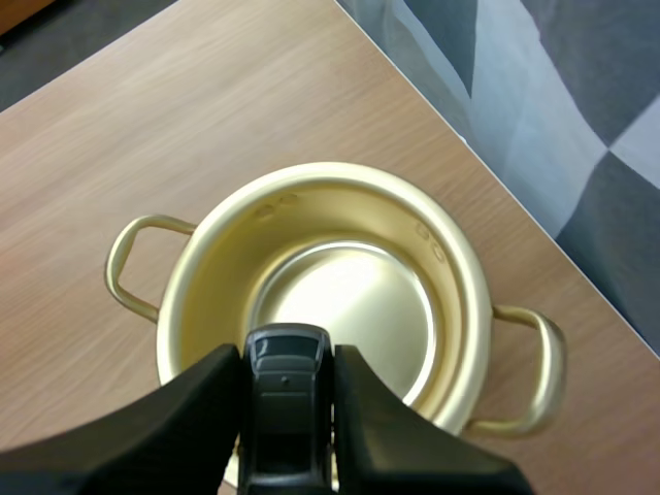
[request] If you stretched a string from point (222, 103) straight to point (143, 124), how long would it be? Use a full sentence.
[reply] The Euclidean distance from point (222, 103) to point (143, 124) measures 7.7 cm.
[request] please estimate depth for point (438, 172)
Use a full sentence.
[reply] From where the picture was taken, point (438, 172) is about 27.9 cm away.
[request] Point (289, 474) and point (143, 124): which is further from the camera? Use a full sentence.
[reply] In this photo, of point (289, 474) and point (143, 124), the more distant one is point (143, 124).
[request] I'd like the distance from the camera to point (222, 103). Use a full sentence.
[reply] Along the camera's viewing axis, point (222, 103) is 34.7 cm out.
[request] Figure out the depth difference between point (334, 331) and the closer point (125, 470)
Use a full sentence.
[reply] Subtracting the depth of point (125, 470) from that of point (334, 331) gives 20.2 cm.
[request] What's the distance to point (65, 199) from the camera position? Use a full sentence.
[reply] Relative to the camera, point (65, 199) sits at a depth of 35.1 cm.
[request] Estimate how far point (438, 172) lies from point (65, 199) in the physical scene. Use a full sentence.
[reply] The distance separating point (65, 199) and point (438, 172) is roughly 31.9 cm.
